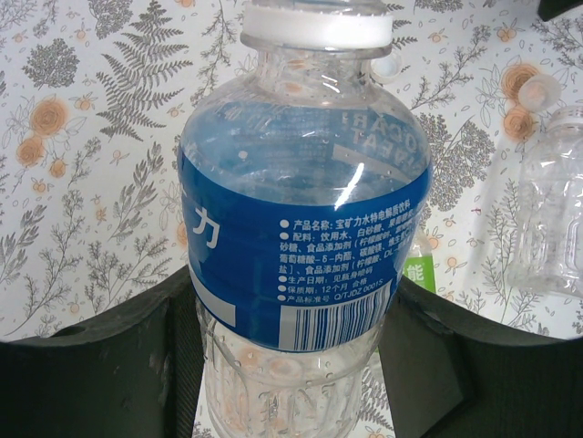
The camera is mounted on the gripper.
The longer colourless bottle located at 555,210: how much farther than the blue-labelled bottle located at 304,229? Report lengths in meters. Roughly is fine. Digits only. 0.26
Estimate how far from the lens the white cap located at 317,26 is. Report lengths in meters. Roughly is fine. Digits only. 0.06
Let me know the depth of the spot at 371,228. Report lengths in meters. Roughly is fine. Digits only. 0.07
